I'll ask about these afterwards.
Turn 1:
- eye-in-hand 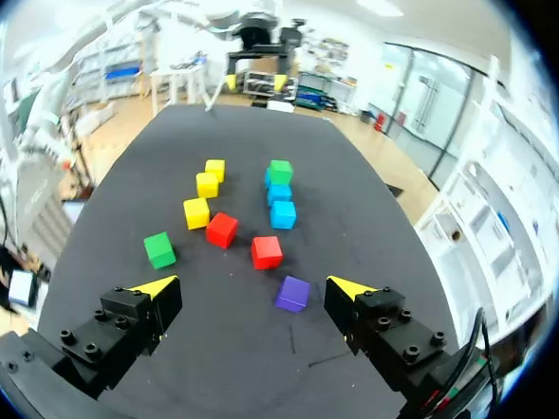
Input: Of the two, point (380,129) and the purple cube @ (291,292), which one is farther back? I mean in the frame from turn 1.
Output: point (380,129)
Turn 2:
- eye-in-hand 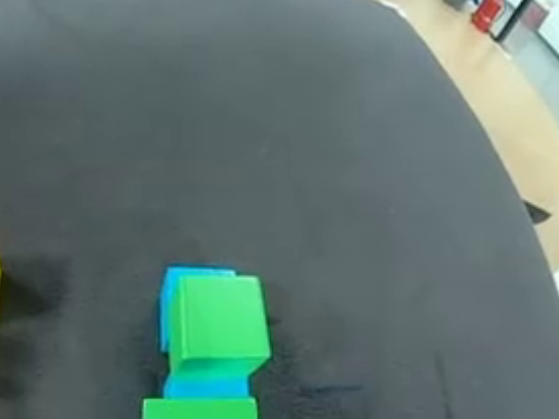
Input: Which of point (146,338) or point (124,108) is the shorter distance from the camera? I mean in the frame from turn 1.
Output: point (146,338)
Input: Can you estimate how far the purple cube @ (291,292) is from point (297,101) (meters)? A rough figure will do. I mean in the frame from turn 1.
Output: 4.2 meters
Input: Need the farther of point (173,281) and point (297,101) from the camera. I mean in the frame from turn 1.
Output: point (297,101)
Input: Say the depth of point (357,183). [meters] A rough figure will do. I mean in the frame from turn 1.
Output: 0.5 meters
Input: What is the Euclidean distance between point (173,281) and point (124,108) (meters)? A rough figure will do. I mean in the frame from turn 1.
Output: 4.1 meters
